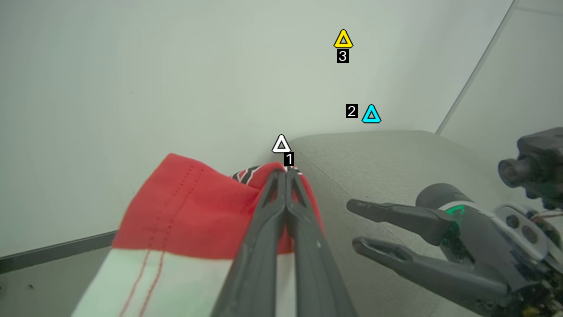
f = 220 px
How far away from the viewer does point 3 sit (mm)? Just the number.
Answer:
618
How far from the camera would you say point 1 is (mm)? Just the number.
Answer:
726
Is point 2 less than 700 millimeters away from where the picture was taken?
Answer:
no
